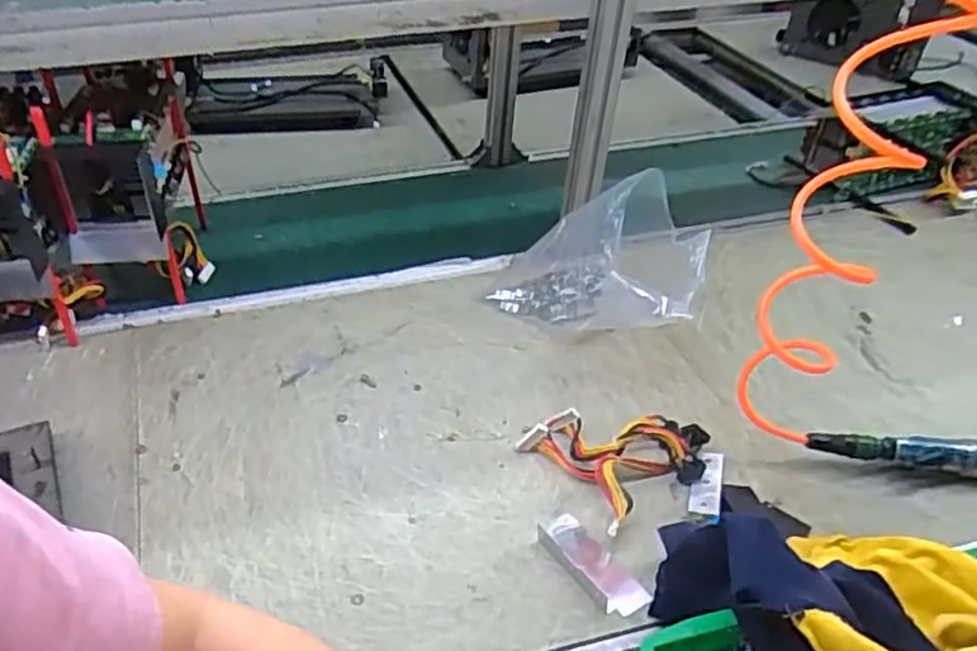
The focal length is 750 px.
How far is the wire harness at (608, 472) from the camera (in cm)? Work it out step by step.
Opposite edges: (515, 444), (710, 443)
Physical size ≈ 22.1 cm
Size in the image = √((710 - 515)² + (444 - 443)²) = 195 px
Distance from the camera = focal length · physical size / size in the image = 750 · 22.1 / 195 = 85.0 cm
